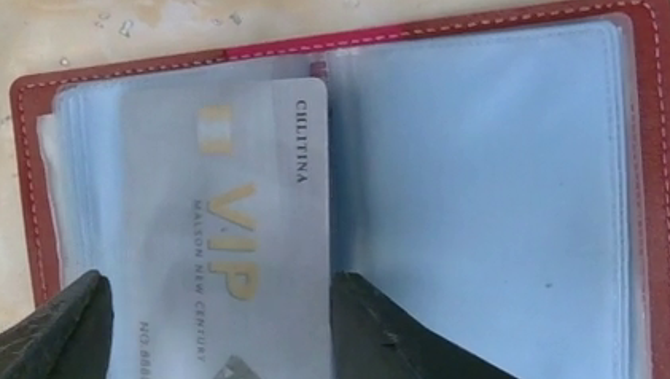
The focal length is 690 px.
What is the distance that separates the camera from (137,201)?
0.535ft

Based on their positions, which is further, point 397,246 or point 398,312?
point 397,246

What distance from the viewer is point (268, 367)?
0.16 m

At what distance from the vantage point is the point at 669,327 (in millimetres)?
173

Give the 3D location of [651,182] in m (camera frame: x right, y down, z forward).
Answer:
(0.072, -0.002, 0.169)

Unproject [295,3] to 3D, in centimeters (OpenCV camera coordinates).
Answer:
(-1.0, -4.6, 17.1)

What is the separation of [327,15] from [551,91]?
5.5 centimetres

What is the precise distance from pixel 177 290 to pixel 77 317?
0.05 meters

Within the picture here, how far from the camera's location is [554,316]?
169mm

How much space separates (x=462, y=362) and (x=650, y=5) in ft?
0.36

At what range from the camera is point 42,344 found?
0.10 metres

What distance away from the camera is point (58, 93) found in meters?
0.17

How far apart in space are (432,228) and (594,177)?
3.8 centimetres

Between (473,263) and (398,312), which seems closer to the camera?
(398,312)

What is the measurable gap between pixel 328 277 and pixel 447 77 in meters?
0.05

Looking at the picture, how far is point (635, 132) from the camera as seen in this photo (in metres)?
0.17

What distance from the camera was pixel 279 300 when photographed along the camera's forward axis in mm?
157

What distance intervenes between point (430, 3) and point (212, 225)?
2.94 inches

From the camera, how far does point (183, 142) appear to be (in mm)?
160

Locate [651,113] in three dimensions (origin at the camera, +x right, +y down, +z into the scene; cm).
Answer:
(7.2, -1.7, 16.8)

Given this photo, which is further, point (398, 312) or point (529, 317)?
point (529, 317)
